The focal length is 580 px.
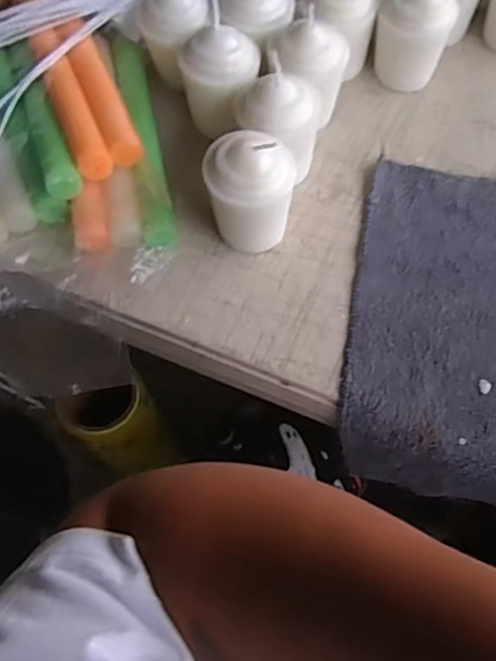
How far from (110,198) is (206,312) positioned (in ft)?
0.34

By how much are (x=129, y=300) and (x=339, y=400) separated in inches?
6.25

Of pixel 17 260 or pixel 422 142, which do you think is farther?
pixel 422 142

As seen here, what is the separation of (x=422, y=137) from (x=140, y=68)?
0.23 m

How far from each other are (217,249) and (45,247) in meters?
0.12

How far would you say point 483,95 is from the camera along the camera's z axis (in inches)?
18.97

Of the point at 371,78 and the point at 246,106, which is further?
the point at 371,78

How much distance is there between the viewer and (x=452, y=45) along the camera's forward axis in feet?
1.66

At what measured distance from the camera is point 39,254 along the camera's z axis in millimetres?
417

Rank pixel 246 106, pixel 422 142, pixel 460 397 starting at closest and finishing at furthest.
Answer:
pixel 460 397
pixel 246 106
pixel 422 142

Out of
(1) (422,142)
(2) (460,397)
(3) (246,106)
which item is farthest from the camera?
(1) (422,142)

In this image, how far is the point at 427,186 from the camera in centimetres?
43.6

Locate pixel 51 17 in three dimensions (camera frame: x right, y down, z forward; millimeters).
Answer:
(-143, -229, 457)

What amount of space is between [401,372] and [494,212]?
148mm

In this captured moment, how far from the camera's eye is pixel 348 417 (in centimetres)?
37.2

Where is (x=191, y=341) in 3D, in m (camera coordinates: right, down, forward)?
(-0.038, 0.008, 0.397)

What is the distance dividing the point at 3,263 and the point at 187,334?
0.436 feet

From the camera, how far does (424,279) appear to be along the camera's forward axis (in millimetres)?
401

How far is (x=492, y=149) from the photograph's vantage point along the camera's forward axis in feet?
1.50

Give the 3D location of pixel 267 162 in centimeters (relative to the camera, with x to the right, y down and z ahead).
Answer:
(1.2, -10.1, 36.2)

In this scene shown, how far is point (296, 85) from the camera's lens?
393 millimetres

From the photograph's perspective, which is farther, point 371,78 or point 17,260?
point 371,78

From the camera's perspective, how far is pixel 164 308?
40.2 cm
